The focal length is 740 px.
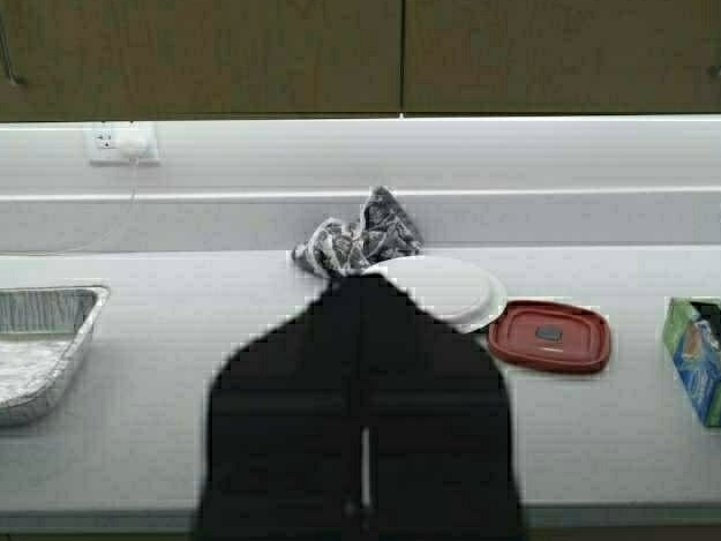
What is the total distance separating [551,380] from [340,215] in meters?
0.438

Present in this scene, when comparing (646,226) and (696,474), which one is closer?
(696,474)

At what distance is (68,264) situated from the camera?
1240 millimetres

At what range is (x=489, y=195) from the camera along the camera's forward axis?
1.130m

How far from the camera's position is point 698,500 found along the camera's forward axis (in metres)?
0.717

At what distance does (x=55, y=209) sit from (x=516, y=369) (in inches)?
30.77

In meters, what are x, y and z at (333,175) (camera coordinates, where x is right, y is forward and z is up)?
(-0.041, 1.149, 0.147)

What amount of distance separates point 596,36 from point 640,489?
1.552 ft

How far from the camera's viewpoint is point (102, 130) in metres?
1.150

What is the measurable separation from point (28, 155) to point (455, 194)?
674 millimetres

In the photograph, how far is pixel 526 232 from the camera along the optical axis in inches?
44.71

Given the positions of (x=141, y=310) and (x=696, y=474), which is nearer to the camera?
(x=696, y=474)

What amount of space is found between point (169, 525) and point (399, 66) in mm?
513

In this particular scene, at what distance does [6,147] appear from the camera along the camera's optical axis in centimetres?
118.1

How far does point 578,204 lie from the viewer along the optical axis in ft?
3.680

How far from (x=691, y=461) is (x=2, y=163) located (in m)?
1.078

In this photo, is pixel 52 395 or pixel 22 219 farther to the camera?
pixel 22 219

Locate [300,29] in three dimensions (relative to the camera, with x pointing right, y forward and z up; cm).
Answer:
(-6.0, 74.2, 24.3)

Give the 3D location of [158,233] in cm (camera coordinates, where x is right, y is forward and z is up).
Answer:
(-32.7, 121.5, 6.0)

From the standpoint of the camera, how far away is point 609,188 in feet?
3.645

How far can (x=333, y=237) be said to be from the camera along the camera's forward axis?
3.807ft
